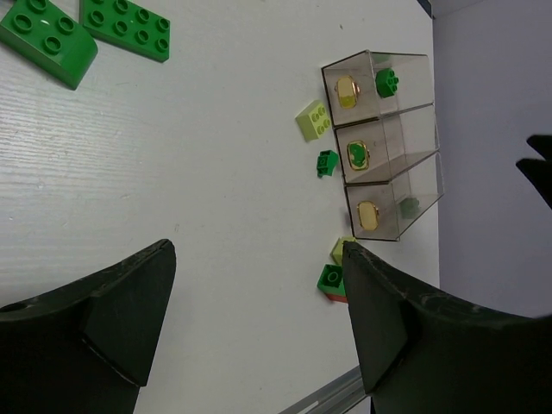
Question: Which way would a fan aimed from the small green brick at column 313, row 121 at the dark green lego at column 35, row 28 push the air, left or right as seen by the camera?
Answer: left

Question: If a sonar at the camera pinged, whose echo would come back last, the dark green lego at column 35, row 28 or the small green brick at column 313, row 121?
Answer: the small green brick

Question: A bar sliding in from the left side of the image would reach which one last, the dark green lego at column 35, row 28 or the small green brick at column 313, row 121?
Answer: the small green brick

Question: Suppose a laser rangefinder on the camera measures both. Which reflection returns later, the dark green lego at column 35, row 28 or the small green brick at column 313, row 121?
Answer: the small green brick

